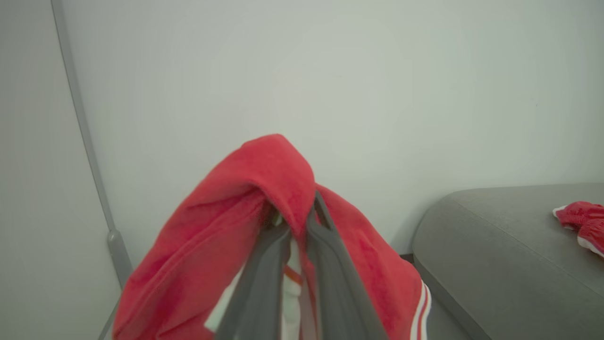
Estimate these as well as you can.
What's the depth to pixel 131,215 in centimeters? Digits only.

53

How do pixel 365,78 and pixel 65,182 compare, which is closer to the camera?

pixel 65,182

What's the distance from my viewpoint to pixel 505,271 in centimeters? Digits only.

46

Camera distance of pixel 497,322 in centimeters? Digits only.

46

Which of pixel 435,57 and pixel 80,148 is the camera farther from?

pixel 435,57

